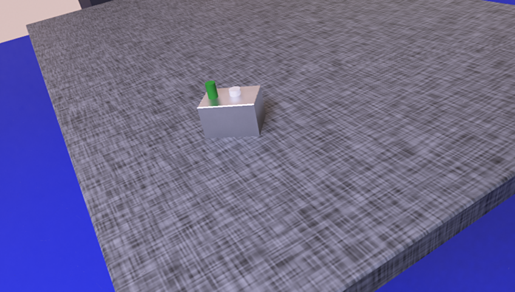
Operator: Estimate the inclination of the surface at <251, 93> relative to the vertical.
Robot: 90 degrees
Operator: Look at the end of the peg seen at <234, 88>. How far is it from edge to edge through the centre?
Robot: 14 mm
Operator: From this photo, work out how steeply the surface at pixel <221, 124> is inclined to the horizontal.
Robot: 90 degrees
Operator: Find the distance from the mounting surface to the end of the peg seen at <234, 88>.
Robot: 7 mm
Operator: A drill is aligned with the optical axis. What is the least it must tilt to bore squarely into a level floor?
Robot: 57 degrees
